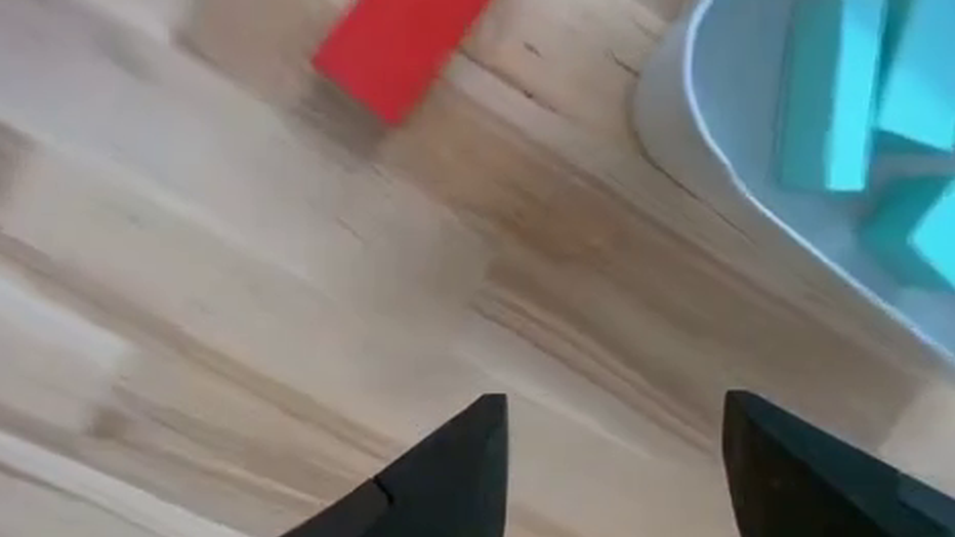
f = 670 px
1. Does the red block at x=388, y=48 appear to the left or to the right of the blue block at x=939, y=230 in the frame?
Left.
2. In this photo, which way must the blue block at x=939, y=230 travel vertically to reach the red block at x=388, y=48: up or down?
Up.
